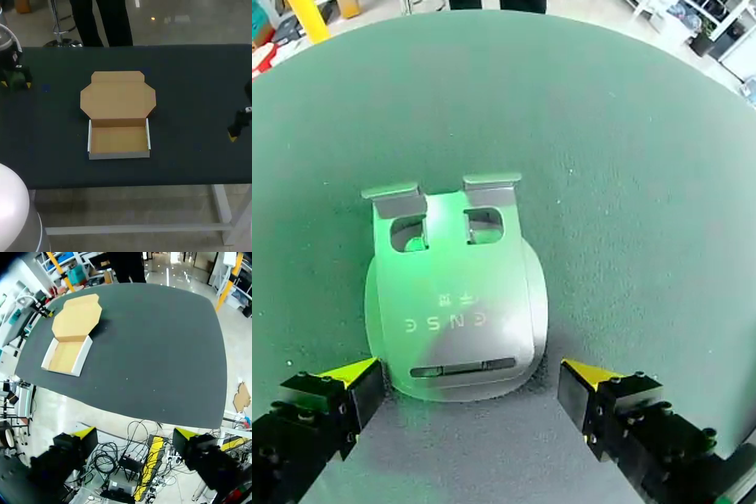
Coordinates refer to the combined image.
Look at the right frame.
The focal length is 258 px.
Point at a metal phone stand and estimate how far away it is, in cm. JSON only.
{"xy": [454, 308], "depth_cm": 9.5}
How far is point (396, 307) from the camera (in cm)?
9.5
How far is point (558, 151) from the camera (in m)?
0.12
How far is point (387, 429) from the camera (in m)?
0.11
